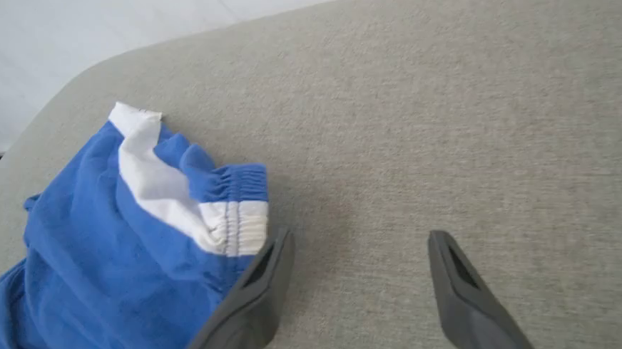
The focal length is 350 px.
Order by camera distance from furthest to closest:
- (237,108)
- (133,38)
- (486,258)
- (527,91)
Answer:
(133,38), (237,108), (527,91), (486,258)

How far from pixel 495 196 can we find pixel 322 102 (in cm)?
14.5

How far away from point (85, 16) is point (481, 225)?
854mm

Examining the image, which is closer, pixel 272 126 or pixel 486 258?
pixel 486 258

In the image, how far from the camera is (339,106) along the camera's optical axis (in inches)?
10.07

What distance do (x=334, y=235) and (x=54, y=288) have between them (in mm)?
162

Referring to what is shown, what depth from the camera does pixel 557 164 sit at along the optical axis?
163mm

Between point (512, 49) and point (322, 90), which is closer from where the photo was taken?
point (512, 49)

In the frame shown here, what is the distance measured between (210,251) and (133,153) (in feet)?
0.30

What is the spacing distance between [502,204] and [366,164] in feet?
0.27

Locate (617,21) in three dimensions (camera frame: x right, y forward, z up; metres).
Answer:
(0.197, 0.203, 0.101)

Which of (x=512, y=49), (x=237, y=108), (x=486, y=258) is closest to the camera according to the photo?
(x=486, y=258)

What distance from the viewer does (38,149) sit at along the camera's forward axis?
46.4 cm

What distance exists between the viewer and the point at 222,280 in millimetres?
152

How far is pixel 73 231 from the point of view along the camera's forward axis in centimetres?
21.3

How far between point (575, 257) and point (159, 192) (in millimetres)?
197

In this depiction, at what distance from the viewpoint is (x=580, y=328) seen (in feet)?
0.41

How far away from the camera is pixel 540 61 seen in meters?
0.21

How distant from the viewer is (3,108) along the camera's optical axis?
1.25 metres

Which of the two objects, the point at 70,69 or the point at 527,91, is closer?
the point at 527,91

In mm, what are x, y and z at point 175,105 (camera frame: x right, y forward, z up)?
(-127, 358, 65)

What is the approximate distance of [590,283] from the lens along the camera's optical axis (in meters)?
0.13

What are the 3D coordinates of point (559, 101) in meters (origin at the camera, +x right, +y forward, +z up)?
(0.139, 0.183, 0.042)
